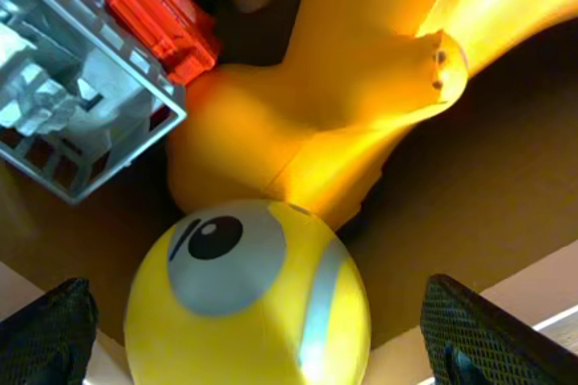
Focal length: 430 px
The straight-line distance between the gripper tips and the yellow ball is 0.3 inches.
